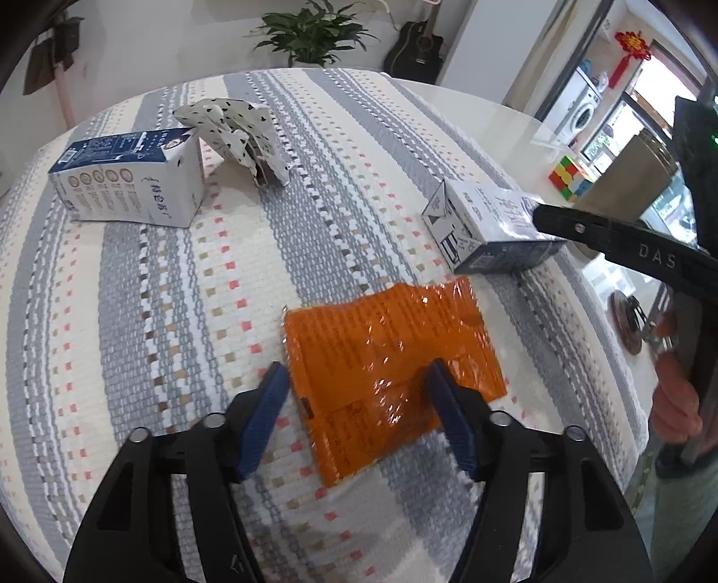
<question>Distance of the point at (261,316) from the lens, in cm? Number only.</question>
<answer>13.3</answer>
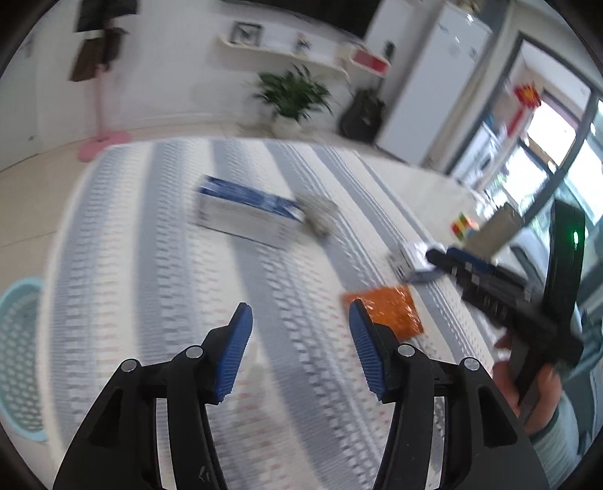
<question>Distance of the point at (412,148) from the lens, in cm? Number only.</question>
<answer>175.1</answer>
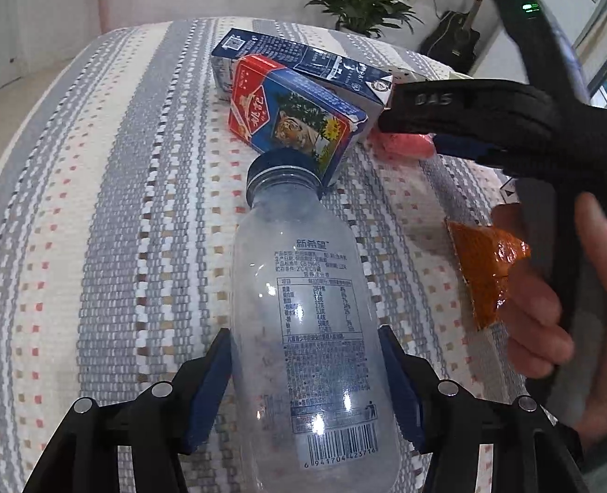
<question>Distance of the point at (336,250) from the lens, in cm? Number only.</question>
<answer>10.3</answer>
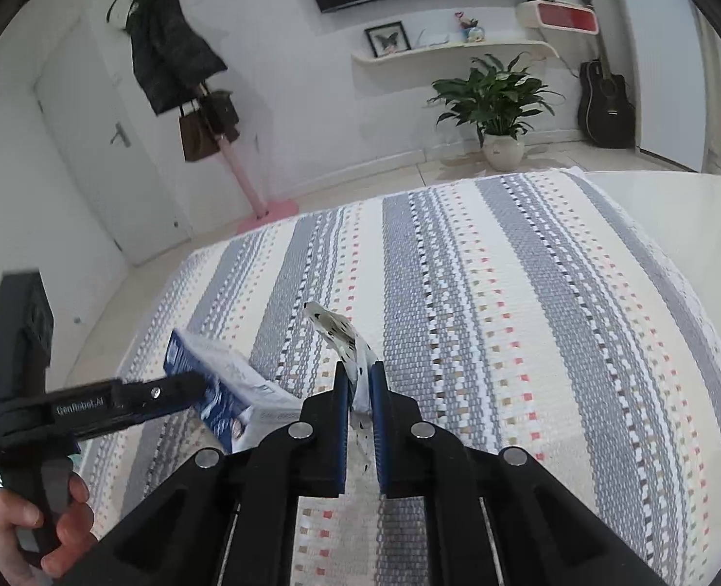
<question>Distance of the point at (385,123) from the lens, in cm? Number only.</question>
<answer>131.9</answer>
